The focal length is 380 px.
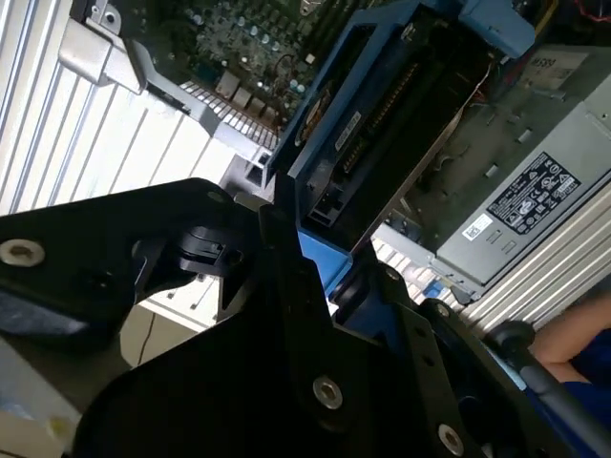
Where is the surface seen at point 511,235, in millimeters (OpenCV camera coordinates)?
(188, 6, 342)

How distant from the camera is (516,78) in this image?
0.37 meters

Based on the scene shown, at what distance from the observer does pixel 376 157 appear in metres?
0.13

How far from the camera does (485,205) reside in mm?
329

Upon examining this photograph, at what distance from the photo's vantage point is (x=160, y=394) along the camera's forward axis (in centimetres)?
6.0

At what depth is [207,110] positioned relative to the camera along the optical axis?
0.976 ft

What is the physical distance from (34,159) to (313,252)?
0.49 m

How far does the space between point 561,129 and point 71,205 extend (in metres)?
0.34

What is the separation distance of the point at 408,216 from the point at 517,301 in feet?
1.12

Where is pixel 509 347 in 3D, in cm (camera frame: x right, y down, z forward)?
(33.5, 19.5, 61.4)

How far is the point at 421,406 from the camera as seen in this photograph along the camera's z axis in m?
0.07

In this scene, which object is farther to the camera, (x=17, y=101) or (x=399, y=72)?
(x=17, y=101)

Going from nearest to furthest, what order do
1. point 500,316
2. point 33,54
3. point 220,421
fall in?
point 220,421
point 33,54
point 500,316

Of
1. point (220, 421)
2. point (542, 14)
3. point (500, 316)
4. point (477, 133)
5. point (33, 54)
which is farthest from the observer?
point (500, 316)

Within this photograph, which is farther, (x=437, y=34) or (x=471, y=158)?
(x=471, y=158)

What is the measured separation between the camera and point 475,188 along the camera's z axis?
345 mm

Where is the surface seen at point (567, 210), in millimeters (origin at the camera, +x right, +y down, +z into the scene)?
(231, -16, 329)

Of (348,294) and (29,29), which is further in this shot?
(29,29)

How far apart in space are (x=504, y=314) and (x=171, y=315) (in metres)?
0.54

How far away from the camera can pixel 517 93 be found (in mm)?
361

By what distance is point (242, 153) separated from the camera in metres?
0.30

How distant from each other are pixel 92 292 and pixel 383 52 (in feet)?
0.41

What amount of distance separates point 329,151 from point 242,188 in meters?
0.36
